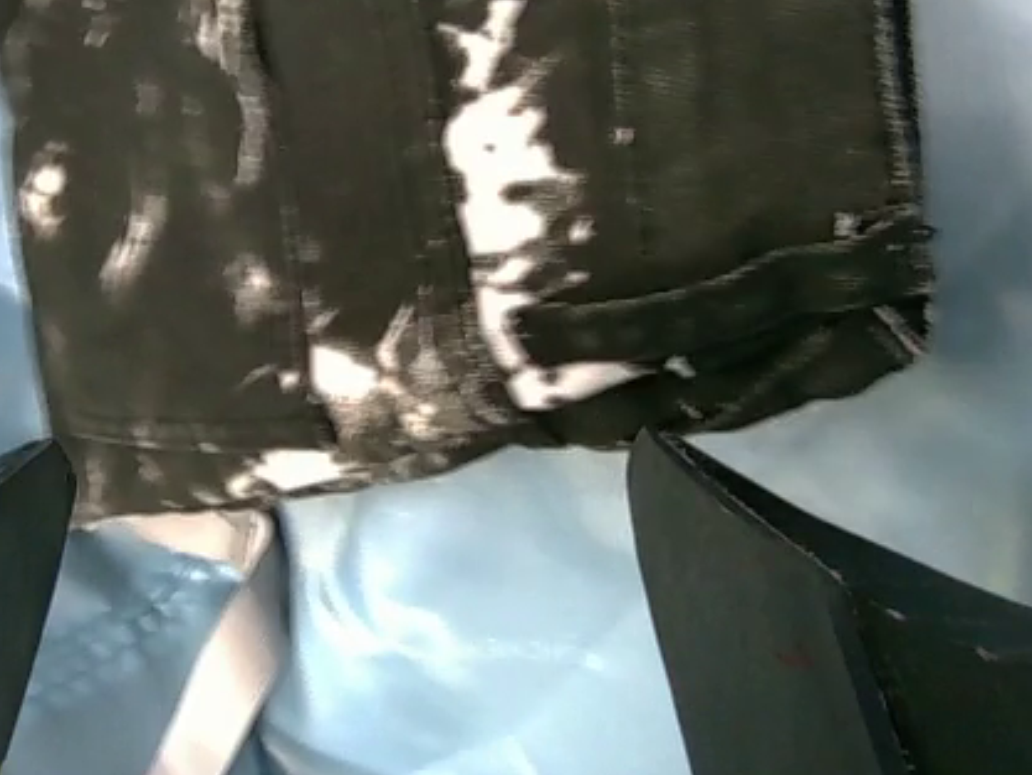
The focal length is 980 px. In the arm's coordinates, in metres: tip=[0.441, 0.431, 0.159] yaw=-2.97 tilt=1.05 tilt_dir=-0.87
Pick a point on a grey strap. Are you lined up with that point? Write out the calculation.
Grey strap: at (223, 697)
Going straight down, the gripper lands at: (541, 413)
Offset right in the image ~ -0.138 m
Offset up in the image ~ -0.103 m
Image right, in the arm's axes = (cos(yaw), sin(yaw)) = (cos(-2.97), sin(-2.97)) = (-0.985, -0.171)
Image up, in the arm's axes = (-sin(yaw), cos(yaw)) = (0.171, -0.985)
Move = offset right * image right + offset up * image up = -0.138 * (-0.985, -0.171) + (-0.103) * (0.171, -0.985) = (0.118, 0.125) m
Goal = tip + move = (0.441, 0.431) + (0.118, 0.125) = (0.559, 0.556) m
Distance to move = sqrt(0.118**2 + 0.125**2) = 0.172 m
Lined up (within 0.02 m)? 0.172 >= 0.02, so no
